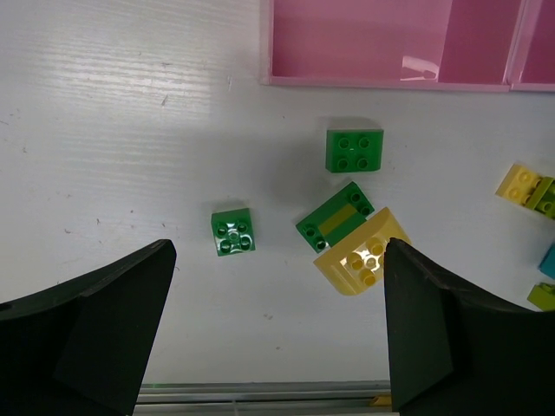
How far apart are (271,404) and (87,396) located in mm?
328

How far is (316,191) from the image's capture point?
11.51 inches

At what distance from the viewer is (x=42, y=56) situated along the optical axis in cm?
23.2

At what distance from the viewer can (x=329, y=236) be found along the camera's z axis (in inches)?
9.96

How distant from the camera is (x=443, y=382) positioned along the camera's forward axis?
7.8 cm

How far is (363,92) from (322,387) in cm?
30.4

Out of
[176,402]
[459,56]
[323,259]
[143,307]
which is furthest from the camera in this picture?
[176,402]

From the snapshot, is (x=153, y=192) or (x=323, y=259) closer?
(x=323, y=259)

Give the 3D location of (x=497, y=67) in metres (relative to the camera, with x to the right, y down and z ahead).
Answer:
(0.151, -0.099, 0.231)

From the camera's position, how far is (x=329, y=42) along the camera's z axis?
0.826 ft

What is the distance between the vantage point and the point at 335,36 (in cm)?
25.1

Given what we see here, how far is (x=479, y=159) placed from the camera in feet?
0.99

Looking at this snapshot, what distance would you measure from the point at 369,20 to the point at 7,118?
273mm

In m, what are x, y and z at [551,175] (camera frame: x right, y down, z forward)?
(0.259, -0.034, 0.318)

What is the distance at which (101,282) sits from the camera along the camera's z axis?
94mm

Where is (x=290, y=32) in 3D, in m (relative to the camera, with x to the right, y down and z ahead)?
(0.010, -0.130, 0.246)

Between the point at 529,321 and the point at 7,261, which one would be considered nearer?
the point at 529,321

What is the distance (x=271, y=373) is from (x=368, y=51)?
0.31 metres

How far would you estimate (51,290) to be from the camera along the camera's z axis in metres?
0.09

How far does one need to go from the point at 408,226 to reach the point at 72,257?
0.974 feet

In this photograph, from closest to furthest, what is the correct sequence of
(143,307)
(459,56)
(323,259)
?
(143,307) < (323,259) < (459,56)

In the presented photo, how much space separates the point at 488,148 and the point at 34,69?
365 millimetres

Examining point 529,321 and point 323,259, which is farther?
point 323,259
